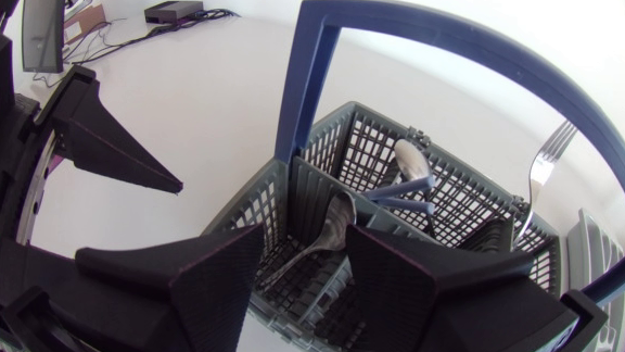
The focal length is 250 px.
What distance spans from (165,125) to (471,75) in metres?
0.627

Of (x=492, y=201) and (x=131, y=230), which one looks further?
(x=131, y=230)

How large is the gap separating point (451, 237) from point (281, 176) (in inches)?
6.32

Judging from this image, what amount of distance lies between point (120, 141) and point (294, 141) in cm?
9.4

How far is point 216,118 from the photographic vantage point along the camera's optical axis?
12.92 inches

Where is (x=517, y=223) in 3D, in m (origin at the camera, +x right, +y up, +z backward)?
(0.167, -0.041, -0.147)

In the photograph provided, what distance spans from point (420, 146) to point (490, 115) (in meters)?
0.444

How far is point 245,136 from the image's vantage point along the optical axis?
1.022ft

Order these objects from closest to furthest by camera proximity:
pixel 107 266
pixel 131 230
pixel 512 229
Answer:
pixel 107 266 < pixel 512 229 < pixel 131 230

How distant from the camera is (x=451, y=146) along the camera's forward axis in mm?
350

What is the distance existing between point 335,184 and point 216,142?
21.8cm

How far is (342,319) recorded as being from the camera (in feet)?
0.604

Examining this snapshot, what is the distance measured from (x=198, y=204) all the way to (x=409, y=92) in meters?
0.409

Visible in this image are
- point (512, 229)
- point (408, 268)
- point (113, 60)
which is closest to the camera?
point (408, 268)

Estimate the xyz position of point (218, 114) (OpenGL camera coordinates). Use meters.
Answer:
(-0.137, 0.089, -0.334)

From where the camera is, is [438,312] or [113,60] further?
[113,60]

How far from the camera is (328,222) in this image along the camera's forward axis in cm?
14.4

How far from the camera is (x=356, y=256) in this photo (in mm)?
117

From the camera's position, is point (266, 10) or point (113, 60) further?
point (266, 10)

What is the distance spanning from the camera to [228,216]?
13.2 centimetres

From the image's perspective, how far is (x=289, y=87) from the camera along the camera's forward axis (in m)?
0.097

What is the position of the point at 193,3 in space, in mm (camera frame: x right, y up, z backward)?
(-386, 555, -588)

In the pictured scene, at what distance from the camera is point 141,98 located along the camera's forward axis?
34.6 centimetres
